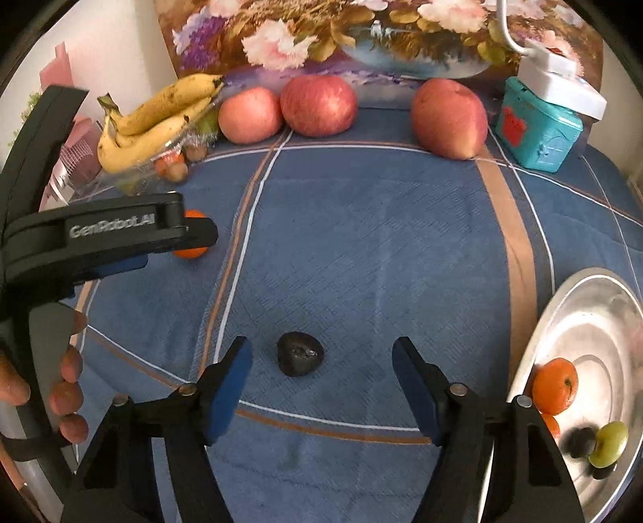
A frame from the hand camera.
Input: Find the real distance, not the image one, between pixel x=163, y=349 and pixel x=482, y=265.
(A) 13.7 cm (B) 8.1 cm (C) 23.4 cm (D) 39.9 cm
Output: (C)
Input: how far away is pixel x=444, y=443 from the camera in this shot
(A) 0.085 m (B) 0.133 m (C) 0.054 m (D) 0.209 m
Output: (C)
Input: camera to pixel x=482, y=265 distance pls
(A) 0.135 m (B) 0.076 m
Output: (A)
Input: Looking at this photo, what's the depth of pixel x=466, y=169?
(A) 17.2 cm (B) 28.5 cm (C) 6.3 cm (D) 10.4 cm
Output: (A)
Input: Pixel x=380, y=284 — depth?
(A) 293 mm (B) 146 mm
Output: (B)
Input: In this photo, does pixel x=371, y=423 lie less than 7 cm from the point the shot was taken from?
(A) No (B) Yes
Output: (A)
